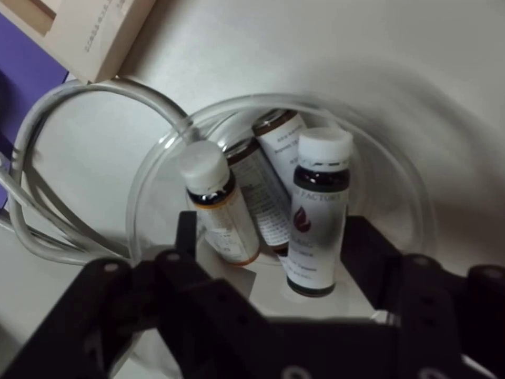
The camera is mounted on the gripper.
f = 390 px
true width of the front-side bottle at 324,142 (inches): 0.9
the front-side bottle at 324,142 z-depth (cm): 16.1
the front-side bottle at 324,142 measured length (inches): 3.3
